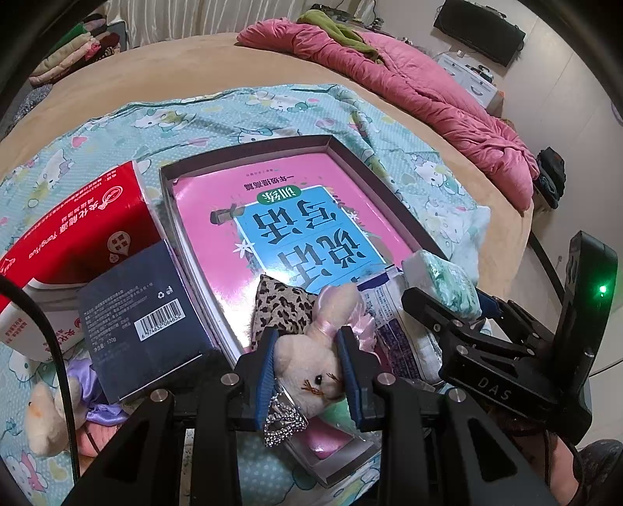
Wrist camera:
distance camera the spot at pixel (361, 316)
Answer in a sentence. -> Seen from the camera, the spot at pixel (361, 316) lies at a depth of 14.6 cm.
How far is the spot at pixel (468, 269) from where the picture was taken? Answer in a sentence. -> From the lens, the spot at pixel (468, 269) is about 25.0 cm away.
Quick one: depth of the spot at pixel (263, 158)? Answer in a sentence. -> The spot at pixel (263, 158) lies at roughly 25.8 cm from the camera.
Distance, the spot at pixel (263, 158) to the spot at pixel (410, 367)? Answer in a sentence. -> The spot at pixel (263, 158) and the spot at pixel (410, 367) sit about 26.4 cm from each other.
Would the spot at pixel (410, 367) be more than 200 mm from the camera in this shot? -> No.
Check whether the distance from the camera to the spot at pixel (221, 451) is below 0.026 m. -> No.
